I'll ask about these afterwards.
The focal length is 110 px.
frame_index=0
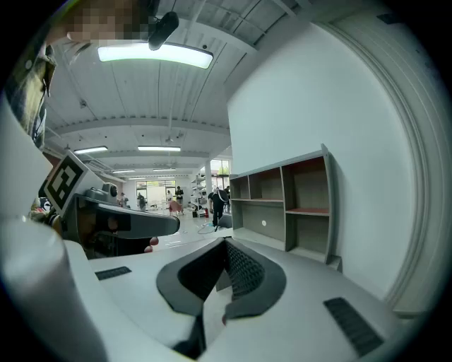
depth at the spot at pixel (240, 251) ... 8.0 centimeters
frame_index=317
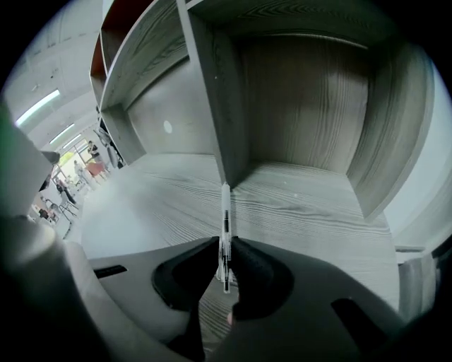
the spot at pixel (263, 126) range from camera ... 20.9 centimeters
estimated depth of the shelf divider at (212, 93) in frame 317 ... 10.1 centimeters
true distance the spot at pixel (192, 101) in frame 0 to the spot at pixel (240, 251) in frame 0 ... 242.6 centimeters
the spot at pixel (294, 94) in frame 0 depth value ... 55.3 centimeters
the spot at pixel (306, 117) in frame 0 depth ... 52.0 centimeters
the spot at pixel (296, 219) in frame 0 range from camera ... 62.4 centimeters
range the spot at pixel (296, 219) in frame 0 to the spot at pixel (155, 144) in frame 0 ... 397.0 centimeters
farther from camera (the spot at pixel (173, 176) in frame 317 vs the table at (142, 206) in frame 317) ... The spot at pixel (173, 176) in frame 317
